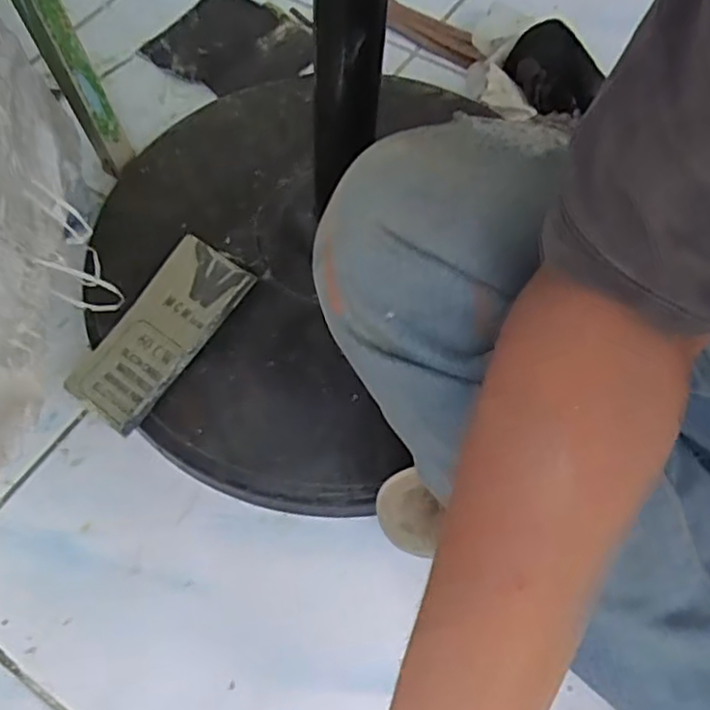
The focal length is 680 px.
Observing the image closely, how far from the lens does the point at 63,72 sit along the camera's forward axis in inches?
20.15

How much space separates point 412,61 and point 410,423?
46.0cm

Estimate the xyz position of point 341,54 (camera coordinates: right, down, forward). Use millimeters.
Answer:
(-7, -152, 341)

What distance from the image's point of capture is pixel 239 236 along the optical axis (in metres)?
0.49

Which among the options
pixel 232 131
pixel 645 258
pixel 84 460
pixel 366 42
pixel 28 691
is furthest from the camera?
pixel 232 131

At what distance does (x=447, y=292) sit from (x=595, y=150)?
87 mm

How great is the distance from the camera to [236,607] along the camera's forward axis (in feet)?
1.39

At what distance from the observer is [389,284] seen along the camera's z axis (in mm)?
303

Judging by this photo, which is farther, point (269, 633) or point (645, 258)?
point (269, 633)

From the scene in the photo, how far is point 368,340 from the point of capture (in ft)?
1.03

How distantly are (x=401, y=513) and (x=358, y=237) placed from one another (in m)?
0.19

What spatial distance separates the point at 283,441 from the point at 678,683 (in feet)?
0.83

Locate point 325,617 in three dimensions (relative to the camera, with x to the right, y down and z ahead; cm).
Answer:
(-1.8, 16.3, 41.9)

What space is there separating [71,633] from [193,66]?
1.629ft

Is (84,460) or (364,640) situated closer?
(364,640)

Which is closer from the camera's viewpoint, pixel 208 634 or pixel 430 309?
pixel 430 309

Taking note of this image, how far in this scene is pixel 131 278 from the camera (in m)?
0.49

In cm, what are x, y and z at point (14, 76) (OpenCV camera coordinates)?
(-20.6, -16.8, 40.9)

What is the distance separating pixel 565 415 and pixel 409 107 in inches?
16.28

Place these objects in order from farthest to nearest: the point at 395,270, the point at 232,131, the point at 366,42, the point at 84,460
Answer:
the point at 232,131, the point at 84,460, the point at 366,42, the point at 395,270

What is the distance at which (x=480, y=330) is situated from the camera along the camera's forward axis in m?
0.30

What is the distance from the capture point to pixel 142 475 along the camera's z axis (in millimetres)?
464

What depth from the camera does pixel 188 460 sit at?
0.45 metres
